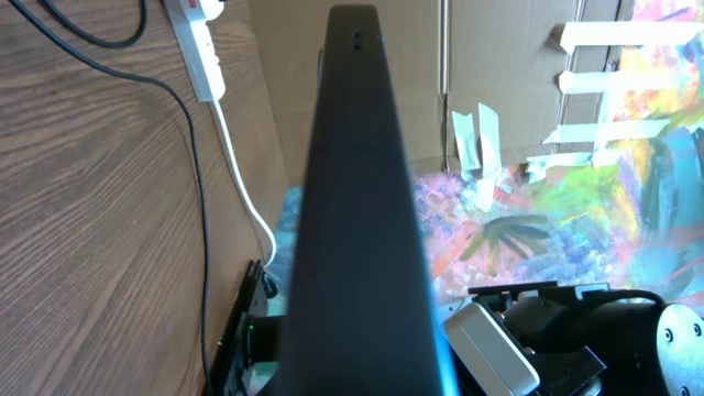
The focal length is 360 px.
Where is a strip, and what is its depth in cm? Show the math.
Position in the image: (627, 130)
Opposite edges: (550, 134), (662, 128)
Apparent span = √((662 - 550)² + (134 - 128)²) = 112 px
True span ≈ 32.1 cm
Distance from the camera = focal length · true span / apparent span = 360 · 32.1 / 112 = 103.2 cm
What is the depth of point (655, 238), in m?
1.144
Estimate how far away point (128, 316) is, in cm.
31.3
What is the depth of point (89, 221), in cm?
28.2
